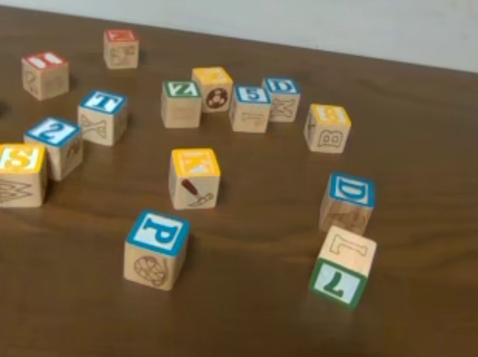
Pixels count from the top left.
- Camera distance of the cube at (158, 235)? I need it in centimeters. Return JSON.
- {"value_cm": 28.3}
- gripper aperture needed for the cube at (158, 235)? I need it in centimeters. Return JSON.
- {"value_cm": 3.4}
